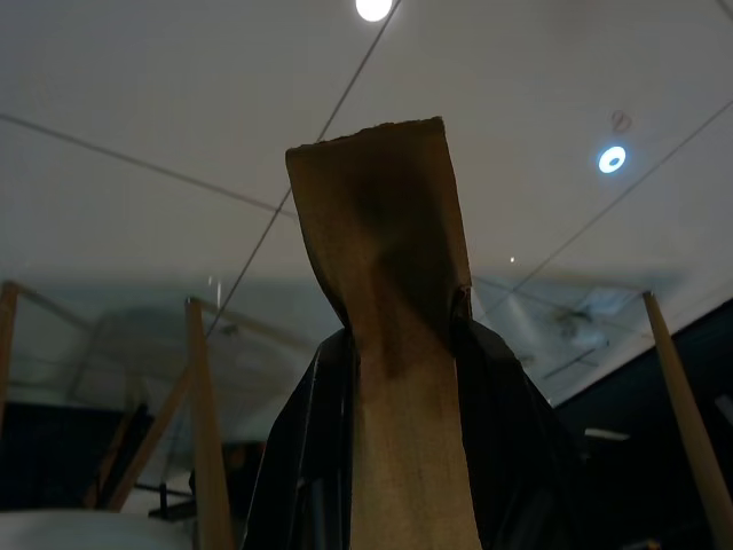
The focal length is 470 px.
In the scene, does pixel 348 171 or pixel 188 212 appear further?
pixel 188 212

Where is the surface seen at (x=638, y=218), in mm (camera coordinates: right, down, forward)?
(540, -106, 930)

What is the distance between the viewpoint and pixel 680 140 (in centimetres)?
81.8

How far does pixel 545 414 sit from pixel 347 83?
65.5 centimetres

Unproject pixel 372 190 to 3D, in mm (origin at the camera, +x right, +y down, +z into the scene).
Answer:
(1, -17, 100)

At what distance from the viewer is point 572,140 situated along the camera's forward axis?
0.794 meters

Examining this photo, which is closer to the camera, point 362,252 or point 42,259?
point 362,252

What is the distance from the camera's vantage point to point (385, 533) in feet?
0.376

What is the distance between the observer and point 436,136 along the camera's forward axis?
0.101 m

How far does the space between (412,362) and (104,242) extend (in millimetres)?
861

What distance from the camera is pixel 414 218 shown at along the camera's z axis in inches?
3.96

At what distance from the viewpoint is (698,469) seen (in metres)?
0.951

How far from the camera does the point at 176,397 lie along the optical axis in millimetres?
1010

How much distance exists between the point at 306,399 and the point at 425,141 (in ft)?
0.193

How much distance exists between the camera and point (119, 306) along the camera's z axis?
37.14 inches

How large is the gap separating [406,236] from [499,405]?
1.60 inches

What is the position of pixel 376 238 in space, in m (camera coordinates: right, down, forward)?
(0.001, -0.007, 0.101)

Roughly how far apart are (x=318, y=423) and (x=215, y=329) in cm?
103.1

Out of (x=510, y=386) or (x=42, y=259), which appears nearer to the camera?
(x=510, y=386)

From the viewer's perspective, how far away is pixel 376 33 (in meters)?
0.617

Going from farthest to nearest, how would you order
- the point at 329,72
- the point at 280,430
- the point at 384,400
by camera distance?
1. the point at 329,72
2. the point at 384,400
3. the point at 280,430

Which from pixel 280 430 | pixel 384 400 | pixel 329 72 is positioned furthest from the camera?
pixel 329 72

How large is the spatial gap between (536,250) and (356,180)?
0.935m
